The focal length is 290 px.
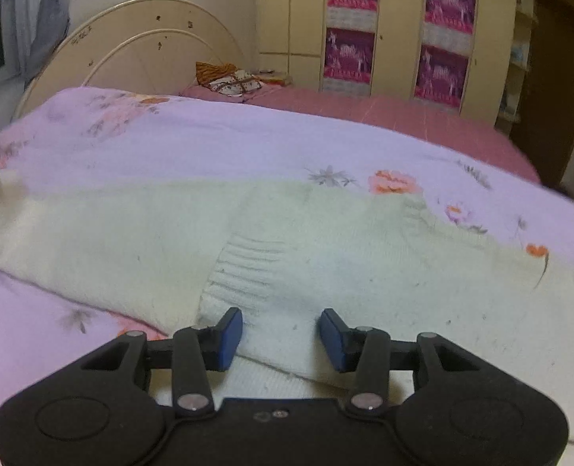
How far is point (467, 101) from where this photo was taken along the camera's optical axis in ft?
6.210

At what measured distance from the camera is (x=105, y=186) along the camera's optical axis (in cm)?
26.1

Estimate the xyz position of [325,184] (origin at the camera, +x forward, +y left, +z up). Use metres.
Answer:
(0.268, -0.035, 0.045)

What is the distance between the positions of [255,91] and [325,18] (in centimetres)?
97.0

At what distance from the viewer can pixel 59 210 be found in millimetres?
228

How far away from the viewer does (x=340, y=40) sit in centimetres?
196.4

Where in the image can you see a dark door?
(554, 78)

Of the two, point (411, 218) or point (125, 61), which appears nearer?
point (411, 218)

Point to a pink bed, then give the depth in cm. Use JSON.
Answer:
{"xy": [407, 113], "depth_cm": 142.0}

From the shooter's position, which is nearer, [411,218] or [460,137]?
[411,218]

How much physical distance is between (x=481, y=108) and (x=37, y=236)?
2.687 meters

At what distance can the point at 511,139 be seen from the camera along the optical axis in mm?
2207

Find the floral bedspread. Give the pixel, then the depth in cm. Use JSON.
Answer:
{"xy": [209, 146], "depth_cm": 32.5}

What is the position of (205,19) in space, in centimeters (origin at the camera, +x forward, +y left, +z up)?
(144.3, 50.0, 134.8)

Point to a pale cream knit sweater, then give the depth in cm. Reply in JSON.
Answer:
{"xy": [328, 256], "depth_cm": 19.3}

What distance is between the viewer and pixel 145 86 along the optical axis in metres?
1.246

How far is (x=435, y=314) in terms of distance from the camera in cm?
15.7

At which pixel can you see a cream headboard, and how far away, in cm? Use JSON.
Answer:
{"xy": [138, 59], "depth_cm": 112.9}

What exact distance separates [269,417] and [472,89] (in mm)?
2606

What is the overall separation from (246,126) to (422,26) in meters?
2.217

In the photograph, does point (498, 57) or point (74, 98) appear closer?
point (74, 98)

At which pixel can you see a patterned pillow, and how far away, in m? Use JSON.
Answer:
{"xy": [232, 80], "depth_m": 1.626}

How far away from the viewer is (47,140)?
35.3 cm
